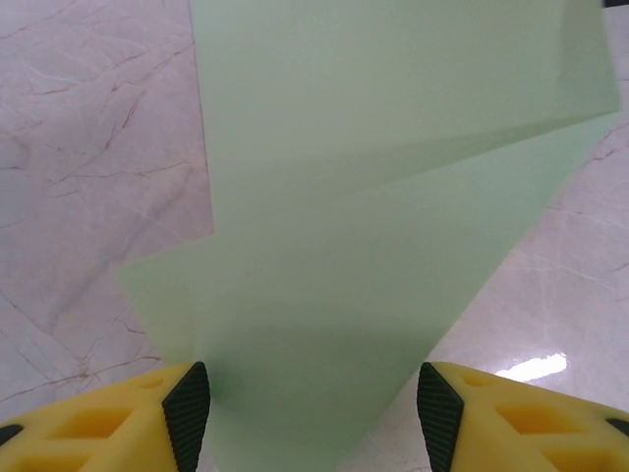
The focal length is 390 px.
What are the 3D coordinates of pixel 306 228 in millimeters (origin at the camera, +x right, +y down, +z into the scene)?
(-1, -3, 119)

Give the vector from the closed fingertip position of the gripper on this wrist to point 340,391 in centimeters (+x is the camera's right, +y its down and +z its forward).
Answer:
(0.9, 1.2, 2.4)

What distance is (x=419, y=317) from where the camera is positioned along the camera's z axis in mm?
118

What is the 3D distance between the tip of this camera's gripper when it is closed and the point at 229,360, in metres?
0.034

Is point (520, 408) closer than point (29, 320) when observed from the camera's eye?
Yes

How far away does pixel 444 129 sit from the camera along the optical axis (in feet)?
0.399

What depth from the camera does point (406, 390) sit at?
4.58 inches

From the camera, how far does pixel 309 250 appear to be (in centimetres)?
11.9

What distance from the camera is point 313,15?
0.124 meters

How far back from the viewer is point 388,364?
0.117m

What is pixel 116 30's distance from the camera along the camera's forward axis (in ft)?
0.403

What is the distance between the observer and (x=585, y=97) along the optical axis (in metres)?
0.123

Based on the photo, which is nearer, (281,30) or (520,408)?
(520,408)

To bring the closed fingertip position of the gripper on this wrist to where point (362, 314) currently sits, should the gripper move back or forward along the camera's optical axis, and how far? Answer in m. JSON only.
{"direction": "forward", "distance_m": 0.025}

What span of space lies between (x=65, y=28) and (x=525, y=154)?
153 millimetres

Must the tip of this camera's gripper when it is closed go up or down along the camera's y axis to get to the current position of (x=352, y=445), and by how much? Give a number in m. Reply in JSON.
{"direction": "down", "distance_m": 0.028}

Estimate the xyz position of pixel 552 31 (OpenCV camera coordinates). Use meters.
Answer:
(0.079, -0.067, 0.124)

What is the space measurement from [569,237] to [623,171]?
0.028 meters

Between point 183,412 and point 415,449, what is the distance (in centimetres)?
7.4

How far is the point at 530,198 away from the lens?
4.75 inches

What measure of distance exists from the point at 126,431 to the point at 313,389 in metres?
0.065

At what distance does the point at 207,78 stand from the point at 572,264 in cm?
12.9

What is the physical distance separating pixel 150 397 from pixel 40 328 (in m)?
0.069

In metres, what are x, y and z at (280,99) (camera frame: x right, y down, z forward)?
(-0.009, -0.043, 0.122)
